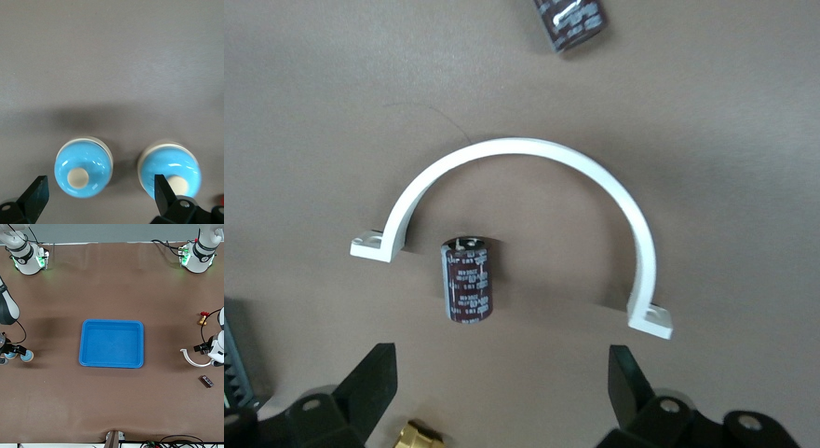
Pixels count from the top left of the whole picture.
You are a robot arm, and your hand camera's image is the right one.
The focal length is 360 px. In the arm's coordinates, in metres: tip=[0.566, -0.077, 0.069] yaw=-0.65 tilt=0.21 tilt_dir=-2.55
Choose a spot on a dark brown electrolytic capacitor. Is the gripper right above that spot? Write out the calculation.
Dark brown electrolytic capacitor: at (468, 281)
Where the gripper would land: (517, 288)
Gap right in the picture ≈ -0.025 m
Gap up in the picture ≈ 0.018 m
Picture right, in the arm's axes = (cos(yaw), sin(yaw)) = (cos(-0.65), sin(-0.65)) = (0.796, -0.605)
Picture up, in the arm's axes = (-sin(yaw), cos(yaw)) = (0.605, 0.796)
Move = gap right × picture right + gap up × picture up = -0.025 × (0.796, -0.605) + 0.018 × (0.605, 0.796) = (-0.009, 0.029) m
New position = tip + move = (0.566, -0.077) + (-0.009, 0.029) = (0.557, -0.048) m
Length of the move = √((-0.009)² + 0.029²) = 0.030 m
Lined up (within 0.02 m)? 0.030 ≥ 0.02, so no
